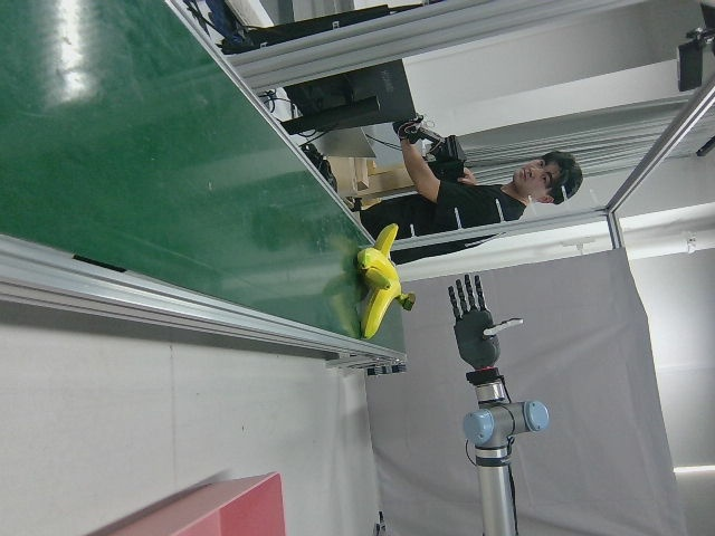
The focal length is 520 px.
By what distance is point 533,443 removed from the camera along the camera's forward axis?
1675mm

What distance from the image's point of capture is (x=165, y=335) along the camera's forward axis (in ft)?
2.359

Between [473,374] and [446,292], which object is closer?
[473,374]

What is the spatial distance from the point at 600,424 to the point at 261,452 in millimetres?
1177

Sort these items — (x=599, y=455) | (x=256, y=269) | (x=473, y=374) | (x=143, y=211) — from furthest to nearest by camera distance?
1. (x=599, y=455)
2. (x=473, y=374)
3. (x=256, y=269)
4. (x=143, y=211)

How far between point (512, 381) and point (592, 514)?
1.505ft

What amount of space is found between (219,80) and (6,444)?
396mm

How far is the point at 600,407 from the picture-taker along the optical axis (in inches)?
64.77

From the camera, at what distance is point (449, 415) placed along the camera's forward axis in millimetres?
1745

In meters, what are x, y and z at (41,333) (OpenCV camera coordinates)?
(-0.317, 0.065, 0.514)

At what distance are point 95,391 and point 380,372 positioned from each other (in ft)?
3.343

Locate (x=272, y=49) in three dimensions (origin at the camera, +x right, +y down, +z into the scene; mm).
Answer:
(-123, -309, 728)

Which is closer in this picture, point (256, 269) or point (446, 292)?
point (256, 269)

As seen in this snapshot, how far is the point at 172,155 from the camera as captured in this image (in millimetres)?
416

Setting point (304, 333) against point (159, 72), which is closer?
point (159, 72)

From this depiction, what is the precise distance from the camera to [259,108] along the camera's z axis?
63.1 centimetres

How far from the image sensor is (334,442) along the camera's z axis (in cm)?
139.4

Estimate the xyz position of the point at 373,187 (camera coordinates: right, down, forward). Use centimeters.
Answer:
(6.9, -38.2, 242.6)

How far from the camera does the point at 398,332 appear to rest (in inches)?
58.12

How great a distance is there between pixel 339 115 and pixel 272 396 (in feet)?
2.454

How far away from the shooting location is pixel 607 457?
1.614 meters

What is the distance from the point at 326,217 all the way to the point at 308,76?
231mm

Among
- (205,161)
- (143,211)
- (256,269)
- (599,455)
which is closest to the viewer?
(143,211)
